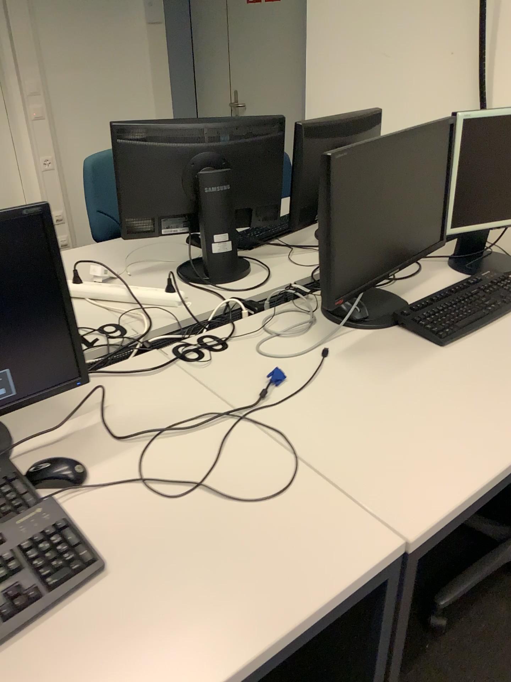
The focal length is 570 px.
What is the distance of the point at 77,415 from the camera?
1.19m

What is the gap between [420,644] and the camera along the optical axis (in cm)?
150

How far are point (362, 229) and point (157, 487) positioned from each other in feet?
2.57

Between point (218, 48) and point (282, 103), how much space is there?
764 mm

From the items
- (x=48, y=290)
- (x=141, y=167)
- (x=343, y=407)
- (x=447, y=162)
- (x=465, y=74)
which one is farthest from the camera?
(x=465, y=74)

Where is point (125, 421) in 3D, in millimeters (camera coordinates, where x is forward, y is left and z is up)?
(1174, 269, -181)

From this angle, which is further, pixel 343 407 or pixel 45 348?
pixel 343 407

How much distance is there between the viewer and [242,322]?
1566 millimetres

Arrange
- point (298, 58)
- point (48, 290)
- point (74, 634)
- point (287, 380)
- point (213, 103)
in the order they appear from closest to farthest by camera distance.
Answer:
point (74, 634) < point (48, 290) < point (287, 380) < point (298, 58) < point (213, 103)

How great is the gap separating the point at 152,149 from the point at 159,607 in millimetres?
1311

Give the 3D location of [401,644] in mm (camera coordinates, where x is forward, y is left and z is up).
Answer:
(1221, -319, -671)

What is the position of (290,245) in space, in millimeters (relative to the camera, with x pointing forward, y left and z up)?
(2104, -133, 329)

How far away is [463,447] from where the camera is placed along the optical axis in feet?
3.53

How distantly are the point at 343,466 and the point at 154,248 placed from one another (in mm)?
1258

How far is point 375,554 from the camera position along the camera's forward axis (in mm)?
869

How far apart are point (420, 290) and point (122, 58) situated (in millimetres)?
3190

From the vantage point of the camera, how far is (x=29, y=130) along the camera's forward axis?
375cm

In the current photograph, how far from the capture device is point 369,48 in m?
2.54

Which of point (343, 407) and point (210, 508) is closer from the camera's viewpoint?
point (210, 508)

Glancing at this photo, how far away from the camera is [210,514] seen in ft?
3.10

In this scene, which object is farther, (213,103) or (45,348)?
(213,103)

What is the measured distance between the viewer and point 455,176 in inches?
64.8

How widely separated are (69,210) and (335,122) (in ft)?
8.39
